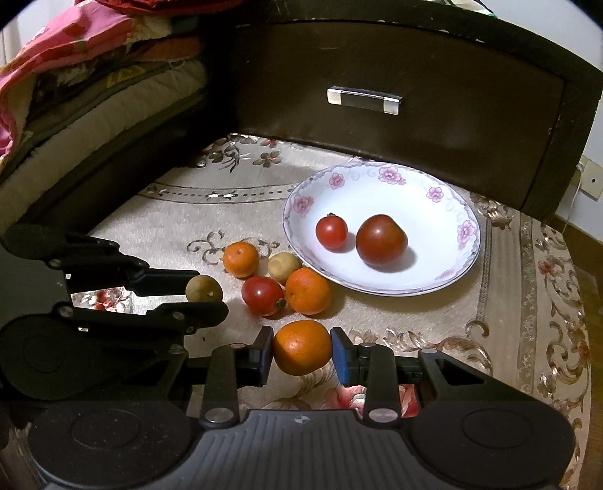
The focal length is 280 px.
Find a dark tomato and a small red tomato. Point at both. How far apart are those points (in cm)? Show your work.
Dark tomato: at (381, 240), depth ≈ 20.4 cm
Small red tomato: at (262, 295), depth ≈ 20.0 cm
Offset across the image ≈ 9.7 cm
Depth offset = 20.4 − 20.0 = 0.4 cm
Straight-line distance = √(offset across the image² + depth offset²) = √(9.7² + 0.4²) = 9.7 cm
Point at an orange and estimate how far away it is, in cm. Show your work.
Pixel: (302, 344)
Edges: (293, 321), (310, 372)
Apparent span = √((310 − 293)² + (372 − 321)²) = 54 px
Physical span ≈ 2.7 cm
Distance = focal length × physical span / apparent span = 280 × 2.7 / 54 = 14.0 cm
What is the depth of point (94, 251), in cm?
13.5
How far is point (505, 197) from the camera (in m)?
0.269
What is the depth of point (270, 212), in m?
0.295
